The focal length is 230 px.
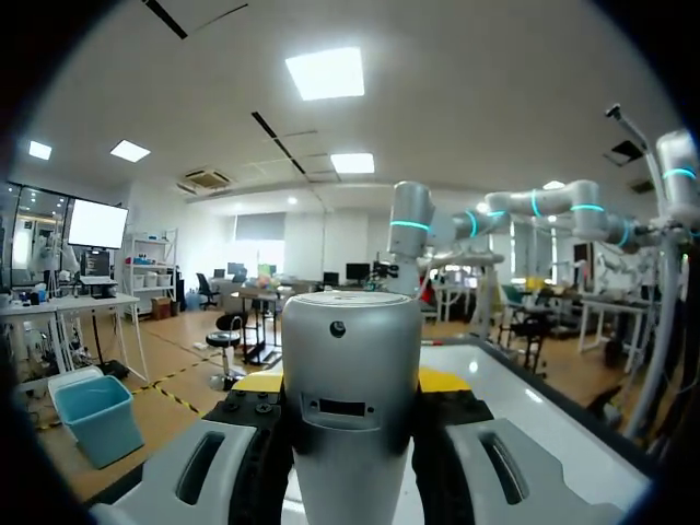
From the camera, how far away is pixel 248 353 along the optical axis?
2.24 meters

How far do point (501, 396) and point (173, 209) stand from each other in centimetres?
566.4

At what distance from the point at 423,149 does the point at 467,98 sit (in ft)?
3.77

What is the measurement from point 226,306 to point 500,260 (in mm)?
4658

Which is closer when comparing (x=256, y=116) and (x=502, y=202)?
(x=502, y=202)

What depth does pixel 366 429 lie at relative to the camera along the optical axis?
0.07 m

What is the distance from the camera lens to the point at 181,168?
2741 mm

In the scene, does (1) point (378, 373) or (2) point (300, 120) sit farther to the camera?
(2) point (300, 120)

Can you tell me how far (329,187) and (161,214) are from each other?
361.7 cm

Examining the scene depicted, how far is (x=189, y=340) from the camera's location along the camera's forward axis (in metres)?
2.40

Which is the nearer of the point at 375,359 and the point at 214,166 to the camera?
the point at 375,359

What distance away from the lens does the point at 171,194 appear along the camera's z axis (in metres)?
3.62

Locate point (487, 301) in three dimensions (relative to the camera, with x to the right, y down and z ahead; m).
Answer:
(1.352, 0.316, 2.098)

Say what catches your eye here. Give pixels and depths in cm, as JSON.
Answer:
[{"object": "probe", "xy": [352, 406], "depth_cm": 6.7}]

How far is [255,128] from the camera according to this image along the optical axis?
2148mm

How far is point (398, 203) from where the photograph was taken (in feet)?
1.83

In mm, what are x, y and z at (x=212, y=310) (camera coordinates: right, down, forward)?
(-3186, 882, 4424)

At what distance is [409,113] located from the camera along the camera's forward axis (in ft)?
6.42
